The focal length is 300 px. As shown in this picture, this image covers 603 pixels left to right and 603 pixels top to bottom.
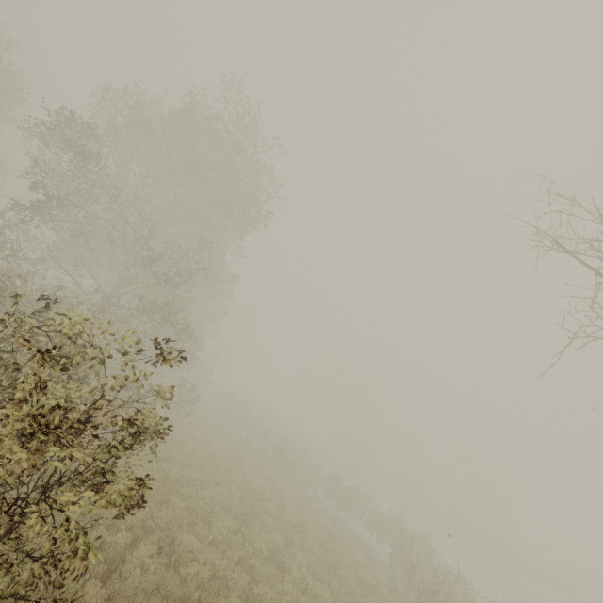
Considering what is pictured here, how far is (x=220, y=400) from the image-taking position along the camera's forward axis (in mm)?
29062

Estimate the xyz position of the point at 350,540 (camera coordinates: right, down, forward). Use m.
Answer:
(2.31, 11.15, 14.07)

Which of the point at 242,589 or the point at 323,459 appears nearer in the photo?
the point at 242,589

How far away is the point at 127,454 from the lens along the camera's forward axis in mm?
3205

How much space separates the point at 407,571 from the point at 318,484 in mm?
7732

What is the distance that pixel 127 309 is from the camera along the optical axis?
51.2 ft

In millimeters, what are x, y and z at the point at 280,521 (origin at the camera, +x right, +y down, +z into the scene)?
(-789, 8186, 11219)

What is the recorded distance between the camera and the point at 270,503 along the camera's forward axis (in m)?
12.0

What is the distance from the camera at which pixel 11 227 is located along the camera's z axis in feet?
46.2

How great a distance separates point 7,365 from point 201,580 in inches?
238

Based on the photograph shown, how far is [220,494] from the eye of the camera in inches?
416

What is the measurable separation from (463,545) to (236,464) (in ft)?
99.1

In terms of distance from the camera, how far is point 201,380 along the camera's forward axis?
30.9 meters

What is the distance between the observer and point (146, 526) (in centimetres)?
764

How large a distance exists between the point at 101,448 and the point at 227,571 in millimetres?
6231

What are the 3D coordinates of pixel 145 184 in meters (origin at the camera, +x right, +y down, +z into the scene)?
(-9.33, -7.02, 18.05)

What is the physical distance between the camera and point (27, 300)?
10.9 m

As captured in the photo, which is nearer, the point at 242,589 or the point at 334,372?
the point at 242,589

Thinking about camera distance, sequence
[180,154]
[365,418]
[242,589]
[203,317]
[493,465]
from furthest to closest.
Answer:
[365,418] > [493,465] > [203,317] > [180,154] > [242,589]

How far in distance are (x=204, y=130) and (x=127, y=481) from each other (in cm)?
1822

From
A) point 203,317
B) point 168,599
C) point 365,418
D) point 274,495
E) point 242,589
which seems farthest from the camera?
point 365,418

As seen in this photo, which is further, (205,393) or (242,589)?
(205,393)
